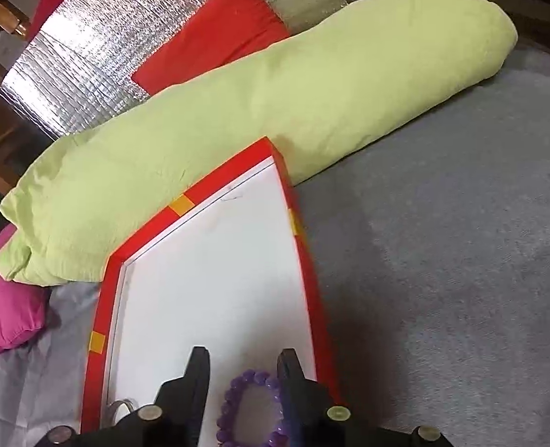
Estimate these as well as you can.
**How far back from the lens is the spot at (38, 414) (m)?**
I'd say 0.307 metres.

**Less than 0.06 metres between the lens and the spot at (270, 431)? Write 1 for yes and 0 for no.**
0

